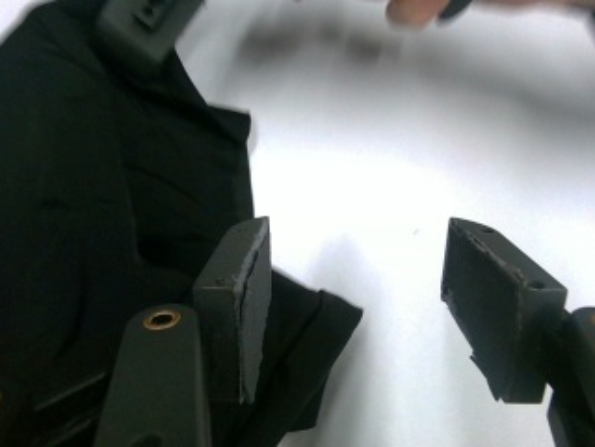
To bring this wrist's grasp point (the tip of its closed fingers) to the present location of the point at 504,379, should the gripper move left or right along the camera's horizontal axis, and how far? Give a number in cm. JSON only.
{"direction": "right", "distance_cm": 2.1}

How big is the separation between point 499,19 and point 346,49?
112mm

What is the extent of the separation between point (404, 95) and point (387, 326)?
0.12 meters

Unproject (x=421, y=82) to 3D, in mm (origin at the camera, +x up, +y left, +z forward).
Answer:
(72, -63, 202)

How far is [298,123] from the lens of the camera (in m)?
0.18

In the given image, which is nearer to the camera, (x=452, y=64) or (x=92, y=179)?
(x=92, y=179)

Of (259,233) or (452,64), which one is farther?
(452,64)

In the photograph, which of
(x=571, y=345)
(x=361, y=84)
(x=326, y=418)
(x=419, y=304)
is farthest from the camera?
(x=361, y=84)

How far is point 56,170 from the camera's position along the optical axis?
13.9cm

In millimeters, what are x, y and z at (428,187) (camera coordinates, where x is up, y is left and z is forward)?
(15, -55, 166)

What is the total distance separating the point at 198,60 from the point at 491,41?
0.17 meters

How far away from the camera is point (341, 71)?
200 millimetres

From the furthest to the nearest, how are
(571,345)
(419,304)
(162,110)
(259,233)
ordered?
1. (162,110)
2. (419,304)
3. (259,233)
4. (571,345)

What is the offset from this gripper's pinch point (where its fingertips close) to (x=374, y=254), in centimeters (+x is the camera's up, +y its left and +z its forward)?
(-0.5, -1.1, 3.5)

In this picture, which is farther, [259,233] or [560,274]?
[560,274]

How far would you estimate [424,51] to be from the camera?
8.53 inches

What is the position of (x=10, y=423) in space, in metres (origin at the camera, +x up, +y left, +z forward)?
(-0.024, 0.034, 0.050)

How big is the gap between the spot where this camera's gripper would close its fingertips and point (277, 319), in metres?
0.03

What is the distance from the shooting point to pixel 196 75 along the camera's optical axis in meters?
0.19

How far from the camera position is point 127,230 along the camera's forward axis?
0.446 ft

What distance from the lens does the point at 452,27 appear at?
0.761ft

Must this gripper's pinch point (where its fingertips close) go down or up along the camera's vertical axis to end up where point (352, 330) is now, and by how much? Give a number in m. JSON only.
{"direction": "down", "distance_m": 0.029}

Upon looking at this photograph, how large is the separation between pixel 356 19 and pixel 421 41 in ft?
0.13

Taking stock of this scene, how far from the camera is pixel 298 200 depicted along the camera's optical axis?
0.16 m

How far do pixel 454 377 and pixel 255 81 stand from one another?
14.9cm

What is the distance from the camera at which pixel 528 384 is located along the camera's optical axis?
0.07 metres

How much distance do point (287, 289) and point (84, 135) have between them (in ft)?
0.31
